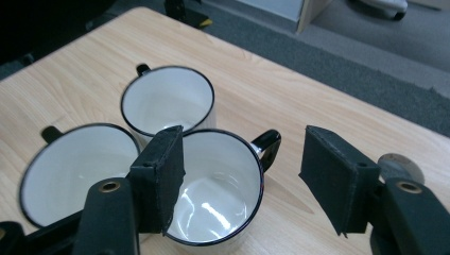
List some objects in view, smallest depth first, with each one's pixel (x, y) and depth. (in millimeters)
1. white enamel mug: [55, 185], 187 mm
2. white enamel mug: [158, 99], 246 mm
3. white enamel mug: [221, 192], 255 mm

